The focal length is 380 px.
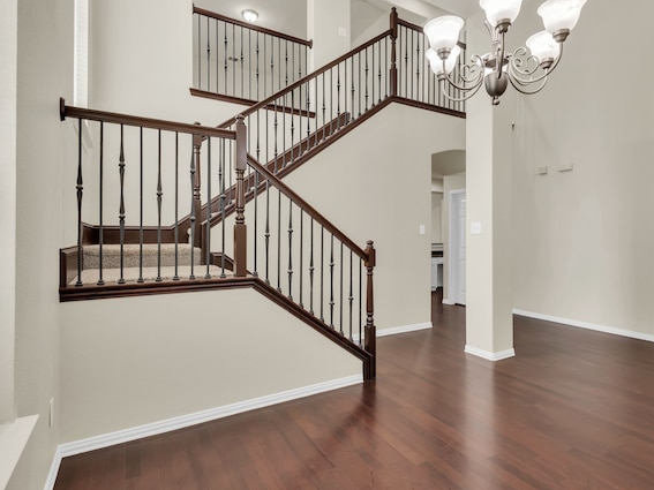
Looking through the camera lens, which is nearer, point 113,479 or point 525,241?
point 113,479

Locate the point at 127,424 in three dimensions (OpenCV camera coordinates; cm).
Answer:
(-114, 103, 220)

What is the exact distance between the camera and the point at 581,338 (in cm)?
409

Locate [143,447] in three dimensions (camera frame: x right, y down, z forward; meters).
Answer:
(-1.02, 1.13, 2.13)

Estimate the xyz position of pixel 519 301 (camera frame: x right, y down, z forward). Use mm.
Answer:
(2793, 818, 5323)

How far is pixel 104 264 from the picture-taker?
2.89 m

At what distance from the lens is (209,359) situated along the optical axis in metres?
2.41

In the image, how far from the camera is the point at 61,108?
1958mm

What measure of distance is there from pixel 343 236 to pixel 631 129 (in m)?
3.69

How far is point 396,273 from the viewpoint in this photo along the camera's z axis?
4.45 m

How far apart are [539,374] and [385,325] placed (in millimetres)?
1701

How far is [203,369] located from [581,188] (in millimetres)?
4714

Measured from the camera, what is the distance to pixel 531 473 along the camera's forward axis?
180 centimetres

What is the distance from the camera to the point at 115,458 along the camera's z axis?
204 centimetres

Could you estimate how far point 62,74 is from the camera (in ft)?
6.99

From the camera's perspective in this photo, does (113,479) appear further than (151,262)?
No

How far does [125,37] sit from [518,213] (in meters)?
5.31

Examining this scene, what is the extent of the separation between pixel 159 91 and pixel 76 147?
5.25 feet

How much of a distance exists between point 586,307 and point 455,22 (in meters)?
3.96

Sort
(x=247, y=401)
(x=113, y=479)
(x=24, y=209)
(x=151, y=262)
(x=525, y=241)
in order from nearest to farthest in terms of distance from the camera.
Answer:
1. (x=24, y=209)
2. (x=113, y=479)
3. (x=247, y=401)
4. (x=151, y=262)
5. (x=525, y=241)

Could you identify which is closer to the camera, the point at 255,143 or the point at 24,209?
the point at 24,209

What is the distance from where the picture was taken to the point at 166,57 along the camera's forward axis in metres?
4.17

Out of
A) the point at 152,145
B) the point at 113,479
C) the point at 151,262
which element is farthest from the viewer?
the point at 152,145
